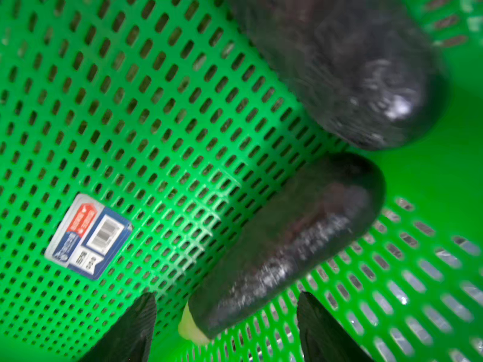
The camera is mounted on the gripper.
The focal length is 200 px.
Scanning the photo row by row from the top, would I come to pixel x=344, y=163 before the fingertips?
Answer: Yes.
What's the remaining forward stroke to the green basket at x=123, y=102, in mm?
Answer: About 47 mm along the axis.
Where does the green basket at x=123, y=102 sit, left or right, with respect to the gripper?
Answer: I'm going with left.
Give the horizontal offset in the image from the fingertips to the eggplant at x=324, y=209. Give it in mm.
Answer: About 50 mm to the right.
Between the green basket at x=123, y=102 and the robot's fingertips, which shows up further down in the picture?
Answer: In the picture, the robot's fingertips appear further down.
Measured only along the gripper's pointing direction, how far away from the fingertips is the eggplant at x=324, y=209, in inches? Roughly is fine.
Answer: 1 in more.
